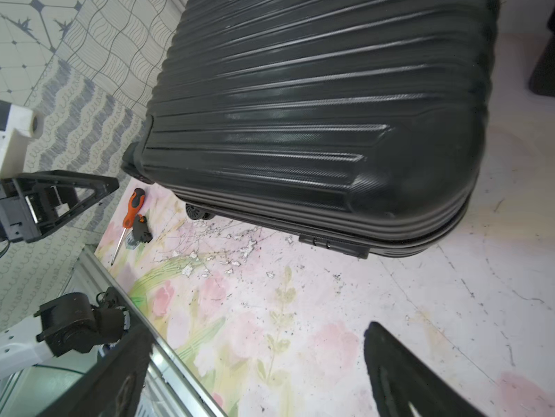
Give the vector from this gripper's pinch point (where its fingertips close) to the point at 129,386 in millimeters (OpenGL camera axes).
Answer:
(-43, -9, 17)

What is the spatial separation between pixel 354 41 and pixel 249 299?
1.153ft

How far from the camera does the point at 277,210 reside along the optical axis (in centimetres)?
20.0

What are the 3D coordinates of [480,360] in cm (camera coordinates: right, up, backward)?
(21.5, -15.1, -27.7)

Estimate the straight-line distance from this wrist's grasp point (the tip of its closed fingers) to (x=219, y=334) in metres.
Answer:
0.35

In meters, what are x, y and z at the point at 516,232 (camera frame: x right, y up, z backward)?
(0.269, -0.026, -0.296)

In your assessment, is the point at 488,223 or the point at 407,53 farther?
the point at 488,223

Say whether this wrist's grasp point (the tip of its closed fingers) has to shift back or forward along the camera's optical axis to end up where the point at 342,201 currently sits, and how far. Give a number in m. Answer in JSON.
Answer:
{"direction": "forward", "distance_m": 0.065}

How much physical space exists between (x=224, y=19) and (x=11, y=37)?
1.729ft

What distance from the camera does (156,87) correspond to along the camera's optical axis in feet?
0.99

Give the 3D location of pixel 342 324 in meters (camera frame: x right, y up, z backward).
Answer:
(0.086, -0.147, -0.333)

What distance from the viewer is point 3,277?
52.0 centimetres

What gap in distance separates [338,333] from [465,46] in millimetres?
309

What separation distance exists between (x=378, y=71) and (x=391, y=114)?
34 millimetres

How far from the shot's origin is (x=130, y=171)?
31.7 cm

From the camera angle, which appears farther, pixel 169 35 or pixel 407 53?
pixel 169 35

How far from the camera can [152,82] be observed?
2.250 feet

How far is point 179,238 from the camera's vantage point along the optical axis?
1.616 feet

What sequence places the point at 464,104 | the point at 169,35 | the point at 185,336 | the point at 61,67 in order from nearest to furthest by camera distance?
the point at 464,104, the point at 185,336, the point at 61,67, the point at 169,35

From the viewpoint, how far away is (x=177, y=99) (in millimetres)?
271

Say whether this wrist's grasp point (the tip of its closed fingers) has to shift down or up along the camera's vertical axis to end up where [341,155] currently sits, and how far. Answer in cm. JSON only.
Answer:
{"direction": "up", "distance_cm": 8.3}

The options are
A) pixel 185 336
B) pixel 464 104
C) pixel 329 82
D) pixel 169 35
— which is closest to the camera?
pixel 464 104

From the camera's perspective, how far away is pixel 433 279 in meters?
0.31

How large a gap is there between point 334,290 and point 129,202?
1.736ft

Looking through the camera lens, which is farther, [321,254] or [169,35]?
[169,35]

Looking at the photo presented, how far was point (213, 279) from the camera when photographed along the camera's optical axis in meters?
0.43

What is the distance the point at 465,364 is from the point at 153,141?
42.6 centimetres
